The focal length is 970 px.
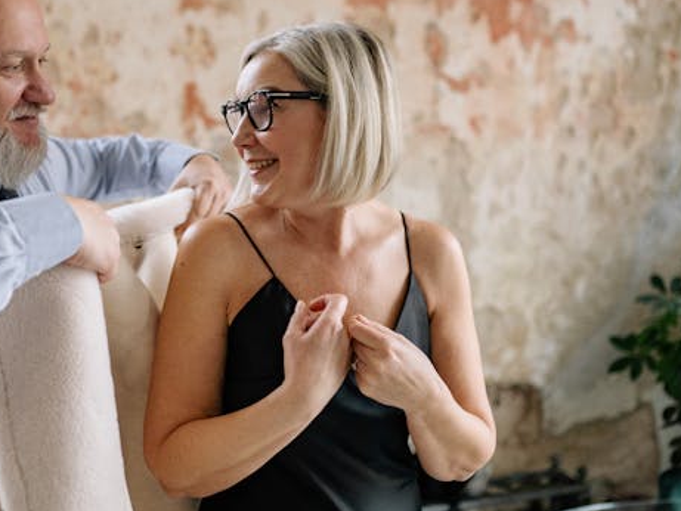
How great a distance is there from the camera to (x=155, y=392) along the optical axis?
1.44 m

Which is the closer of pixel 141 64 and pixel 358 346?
pixel 358 346

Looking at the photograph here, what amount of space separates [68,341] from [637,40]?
8.52ft

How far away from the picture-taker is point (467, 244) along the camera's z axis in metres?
3.12

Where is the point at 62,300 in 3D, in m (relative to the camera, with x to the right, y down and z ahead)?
(-0.34, 0.06, 1.17)

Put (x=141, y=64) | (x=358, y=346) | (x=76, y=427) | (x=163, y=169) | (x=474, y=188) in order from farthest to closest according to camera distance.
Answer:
(x=474, y=188) → (x=141, y=64) → (x=163, y=169) → (x=358, y=346) → (x=76, y=427)

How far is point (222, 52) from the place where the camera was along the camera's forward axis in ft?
8.57

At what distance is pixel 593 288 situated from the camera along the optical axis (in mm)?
3367

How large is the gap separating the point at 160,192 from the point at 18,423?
1007 mm

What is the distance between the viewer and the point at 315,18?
108 inches

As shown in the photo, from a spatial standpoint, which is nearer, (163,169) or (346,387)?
(346,387)

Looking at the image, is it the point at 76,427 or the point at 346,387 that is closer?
the point at 76,427

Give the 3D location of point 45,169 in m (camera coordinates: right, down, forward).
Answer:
(-0.57, -0.17, 1.83)

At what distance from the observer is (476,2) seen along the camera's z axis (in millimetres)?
2969

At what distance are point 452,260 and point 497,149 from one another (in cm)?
151

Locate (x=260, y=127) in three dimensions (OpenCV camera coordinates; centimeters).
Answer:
(-12, -20, 149)

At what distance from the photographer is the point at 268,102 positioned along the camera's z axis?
4.85ft

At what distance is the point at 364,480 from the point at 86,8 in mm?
1465

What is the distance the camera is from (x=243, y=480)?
154 cm

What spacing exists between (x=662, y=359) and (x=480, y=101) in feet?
3.14

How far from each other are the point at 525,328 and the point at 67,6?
1.80 metres

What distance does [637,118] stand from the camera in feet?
10.9

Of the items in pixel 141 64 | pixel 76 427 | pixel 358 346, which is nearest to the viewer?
pixel 76 427
